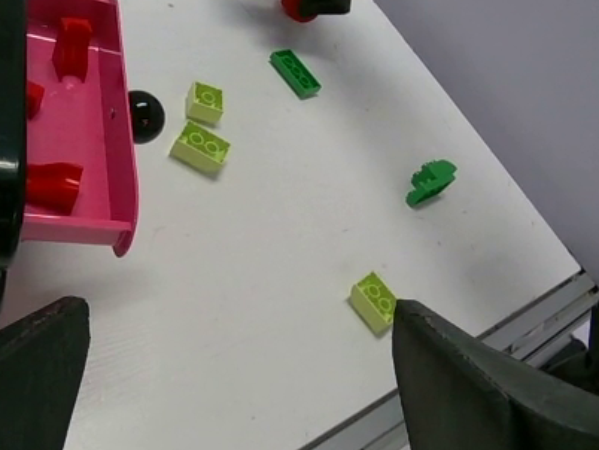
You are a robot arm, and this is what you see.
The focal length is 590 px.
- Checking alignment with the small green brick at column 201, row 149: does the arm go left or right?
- Left.
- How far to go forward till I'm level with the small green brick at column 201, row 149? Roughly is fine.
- 13in.
